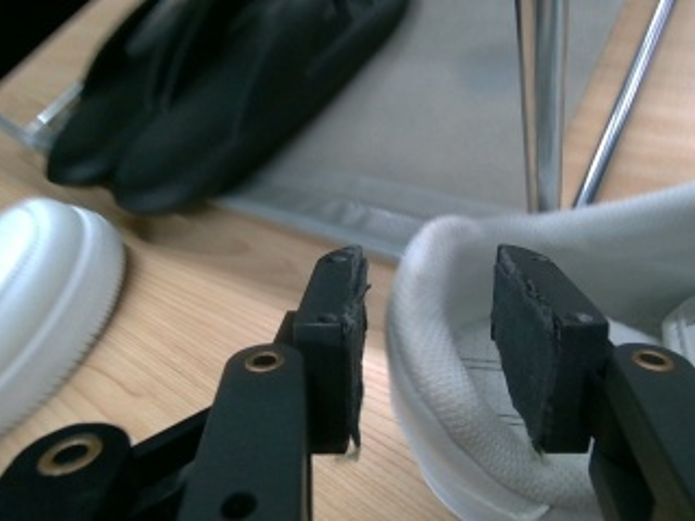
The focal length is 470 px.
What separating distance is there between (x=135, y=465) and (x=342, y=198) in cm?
21.4

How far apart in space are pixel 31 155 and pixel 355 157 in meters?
0.328

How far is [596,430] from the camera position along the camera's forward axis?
6.8 cm

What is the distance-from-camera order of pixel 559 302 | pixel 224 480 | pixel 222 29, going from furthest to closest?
pixel 222 29 > pixel 559 302 > pixel 224 480

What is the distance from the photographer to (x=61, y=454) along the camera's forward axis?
2.39 inches

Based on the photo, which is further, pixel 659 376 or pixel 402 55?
pixel 402 55

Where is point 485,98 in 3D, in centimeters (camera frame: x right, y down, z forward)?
(8.0, -9.4, 26.6)

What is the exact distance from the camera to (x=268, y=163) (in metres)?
0.304

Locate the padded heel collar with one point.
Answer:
(422, 326)

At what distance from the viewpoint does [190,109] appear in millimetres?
311

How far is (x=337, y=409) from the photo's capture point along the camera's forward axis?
2.94 inches

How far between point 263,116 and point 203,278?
0.335 feet

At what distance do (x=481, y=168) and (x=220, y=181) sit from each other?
150mm

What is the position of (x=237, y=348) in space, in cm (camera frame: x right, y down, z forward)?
(-5.5, 4.5, 24.6)

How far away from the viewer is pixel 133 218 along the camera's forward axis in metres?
0.338

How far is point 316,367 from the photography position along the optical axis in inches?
2.92

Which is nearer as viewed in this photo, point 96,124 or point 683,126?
point 683,126

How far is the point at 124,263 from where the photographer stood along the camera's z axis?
0.315m
